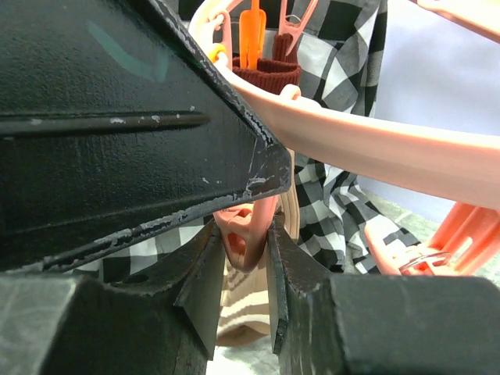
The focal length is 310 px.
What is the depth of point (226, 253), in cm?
13.4
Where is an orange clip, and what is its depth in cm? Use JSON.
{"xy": [252, 19], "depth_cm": 22.0}
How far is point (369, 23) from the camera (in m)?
0.338
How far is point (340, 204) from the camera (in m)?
0.518
